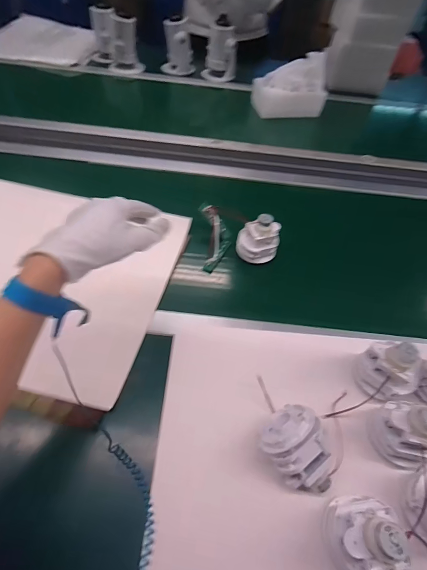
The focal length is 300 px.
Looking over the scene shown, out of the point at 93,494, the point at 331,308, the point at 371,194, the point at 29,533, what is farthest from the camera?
the point at 331,308

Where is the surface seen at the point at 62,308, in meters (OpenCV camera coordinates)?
(-0.144, 0.023, 0.282)

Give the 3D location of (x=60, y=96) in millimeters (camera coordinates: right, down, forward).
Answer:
(-684, -843, 1324)

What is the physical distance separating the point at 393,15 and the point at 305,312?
1.006 meters

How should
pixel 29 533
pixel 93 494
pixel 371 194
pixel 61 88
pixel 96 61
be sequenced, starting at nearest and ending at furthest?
1. pixel 29 533
2. pixel 93 494
3. pixel 371 194
4. pixel 96 61
5. pixel 61 88

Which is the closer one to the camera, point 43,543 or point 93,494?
point 43,543

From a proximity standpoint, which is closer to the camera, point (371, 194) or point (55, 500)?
point (55, 500)

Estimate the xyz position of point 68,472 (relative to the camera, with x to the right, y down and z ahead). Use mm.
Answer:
(-207, 268, 424)

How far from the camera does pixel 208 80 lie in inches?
46.06

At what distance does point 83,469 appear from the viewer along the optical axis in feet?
1.432

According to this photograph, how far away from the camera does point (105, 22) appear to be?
111.4 cm

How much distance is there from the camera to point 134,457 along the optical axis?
1.155ft

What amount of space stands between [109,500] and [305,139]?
1.229 meters

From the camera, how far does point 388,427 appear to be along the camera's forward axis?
351 millimetres

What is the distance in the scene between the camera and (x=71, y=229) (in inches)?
10.82

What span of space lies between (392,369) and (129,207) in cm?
37.1

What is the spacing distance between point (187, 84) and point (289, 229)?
750mm

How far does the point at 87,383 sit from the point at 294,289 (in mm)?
812

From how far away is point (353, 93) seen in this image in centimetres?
117.7

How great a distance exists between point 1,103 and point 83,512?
157.3cm

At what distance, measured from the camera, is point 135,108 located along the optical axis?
1.328m

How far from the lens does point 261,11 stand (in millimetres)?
1177

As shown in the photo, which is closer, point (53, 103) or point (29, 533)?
point (29, 533)
